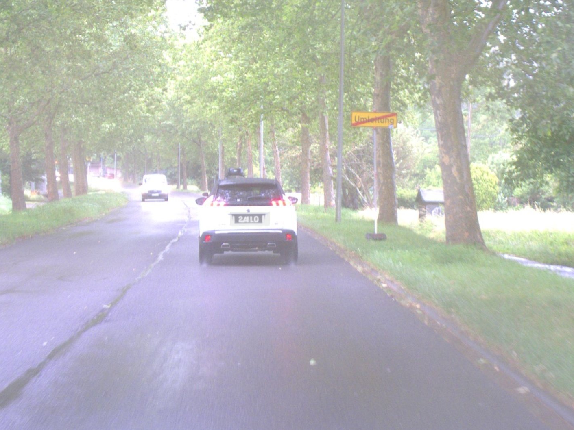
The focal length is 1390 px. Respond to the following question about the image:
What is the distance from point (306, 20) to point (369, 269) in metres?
30.6

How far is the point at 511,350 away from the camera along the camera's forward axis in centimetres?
1187

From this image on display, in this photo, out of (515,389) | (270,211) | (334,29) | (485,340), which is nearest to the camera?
(515,389)

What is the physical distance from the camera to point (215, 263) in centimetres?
2381

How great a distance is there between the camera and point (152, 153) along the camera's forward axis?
23854 mm

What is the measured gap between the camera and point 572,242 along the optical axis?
171ft

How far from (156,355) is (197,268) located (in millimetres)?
11641

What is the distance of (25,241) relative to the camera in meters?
33.3

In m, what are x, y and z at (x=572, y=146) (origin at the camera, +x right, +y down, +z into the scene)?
(7.71, -1.83, 37.61)

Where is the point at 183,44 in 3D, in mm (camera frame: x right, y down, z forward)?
(-4783, -7786, 64155)

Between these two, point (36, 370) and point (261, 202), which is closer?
point (36, 370)

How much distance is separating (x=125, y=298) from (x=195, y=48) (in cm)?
5699

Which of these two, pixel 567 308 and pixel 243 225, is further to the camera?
pixel 243 225

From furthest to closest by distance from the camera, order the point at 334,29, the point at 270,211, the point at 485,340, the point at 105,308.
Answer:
the point at 334,29 → the point at 270,211 → the point at 105,308 → the point at 485,340

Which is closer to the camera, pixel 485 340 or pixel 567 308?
pixel 485 340

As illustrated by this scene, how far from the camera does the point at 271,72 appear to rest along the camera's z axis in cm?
6839

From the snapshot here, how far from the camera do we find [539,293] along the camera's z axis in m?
16.2

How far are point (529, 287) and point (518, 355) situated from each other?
5460 millimetres

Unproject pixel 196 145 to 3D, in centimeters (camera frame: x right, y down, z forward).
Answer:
(-155, -119, 2391)

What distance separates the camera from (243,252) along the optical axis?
80.6ft

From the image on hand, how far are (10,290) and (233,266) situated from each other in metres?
5.54

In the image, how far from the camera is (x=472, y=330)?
13.5 m

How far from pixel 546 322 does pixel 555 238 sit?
41.2 meters
